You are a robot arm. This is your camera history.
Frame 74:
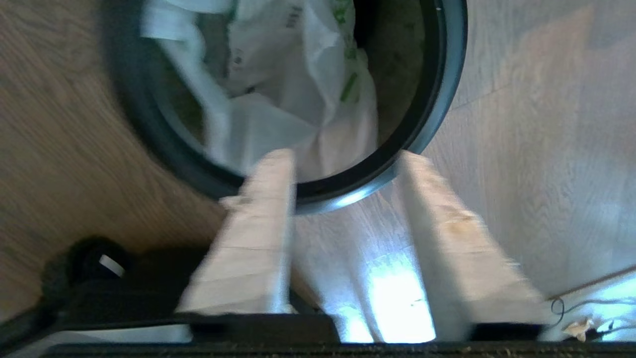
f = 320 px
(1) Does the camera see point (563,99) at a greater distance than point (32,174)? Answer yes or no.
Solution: Yes.
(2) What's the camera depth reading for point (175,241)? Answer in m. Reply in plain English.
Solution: 0.634 m, roughly.
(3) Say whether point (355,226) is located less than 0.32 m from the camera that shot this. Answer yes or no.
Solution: No.
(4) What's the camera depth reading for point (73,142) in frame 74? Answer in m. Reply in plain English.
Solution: Approximately 0.498 m.
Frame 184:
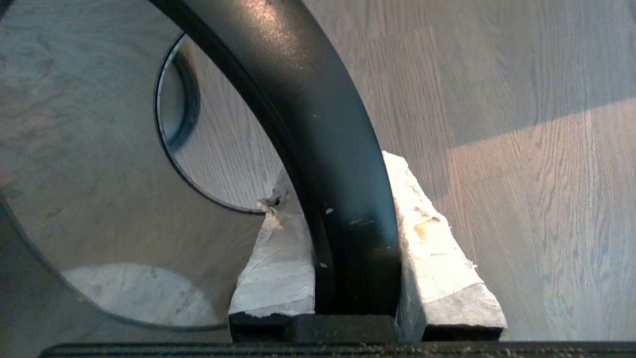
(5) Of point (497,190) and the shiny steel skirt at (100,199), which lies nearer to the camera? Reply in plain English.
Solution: Pretty sure it's the shiny steel skirt at (100,199).
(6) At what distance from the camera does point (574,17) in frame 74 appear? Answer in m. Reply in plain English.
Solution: Point (574,17) in frame 74 sits about 0.538 m away.
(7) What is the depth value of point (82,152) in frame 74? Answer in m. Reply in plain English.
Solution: Around 0.509 m.
